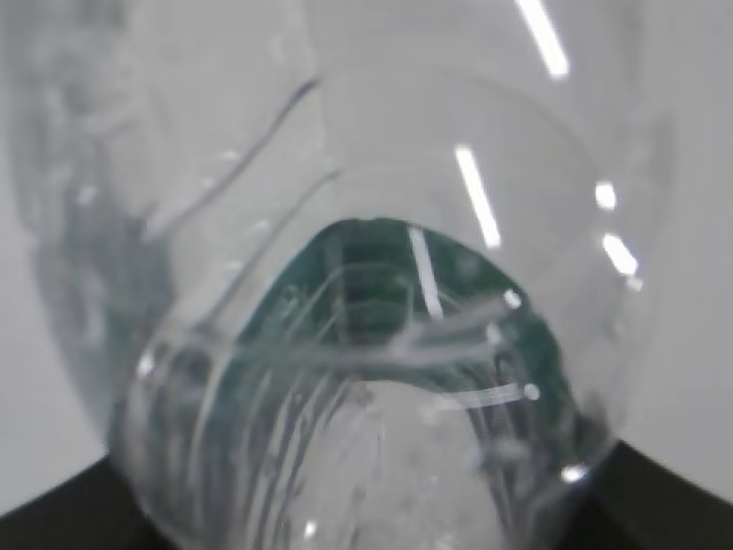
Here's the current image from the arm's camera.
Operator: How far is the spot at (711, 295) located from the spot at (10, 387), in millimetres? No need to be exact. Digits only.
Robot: 383
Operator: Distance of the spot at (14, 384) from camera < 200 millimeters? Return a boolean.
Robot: false
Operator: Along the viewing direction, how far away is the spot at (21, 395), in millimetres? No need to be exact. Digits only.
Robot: 336
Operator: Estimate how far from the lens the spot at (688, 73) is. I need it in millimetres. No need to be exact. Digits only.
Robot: 316
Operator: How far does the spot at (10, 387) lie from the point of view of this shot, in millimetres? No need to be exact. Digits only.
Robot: 336
